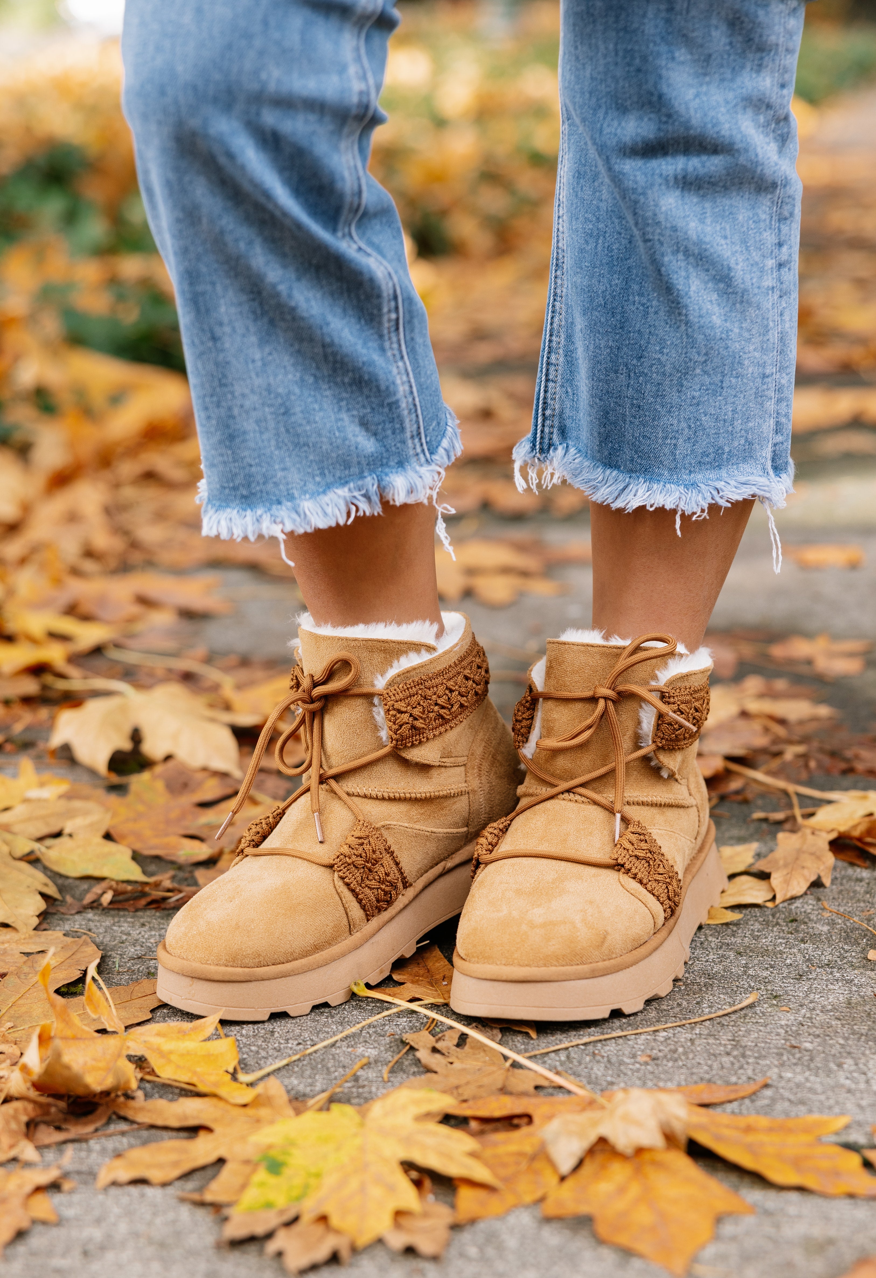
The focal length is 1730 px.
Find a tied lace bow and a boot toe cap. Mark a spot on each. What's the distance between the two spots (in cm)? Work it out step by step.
Tied lace bow: pixel (591, 724), depth ~ 82.3 cm
Boot toe cap: pixel (549, 916), depth ~ 77.7 cm
Difference in the image plane ~ 8.8 cm
Depth difference = 82.3 - 77.7 = 4.6 cm
Distance = sqrt(difference in the image plane**2 + depth difference**2) = sqrt(8.8**2 + 4.6**2) = 9.9 cm
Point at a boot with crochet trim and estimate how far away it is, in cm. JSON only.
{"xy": [351, 823], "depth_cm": 82.7}
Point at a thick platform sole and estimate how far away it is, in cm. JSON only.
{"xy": [328, 974], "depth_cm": 79.8}
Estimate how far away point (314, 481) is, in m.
0.773
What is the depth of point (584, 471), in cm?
84.1
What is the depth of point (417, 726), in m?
0.829
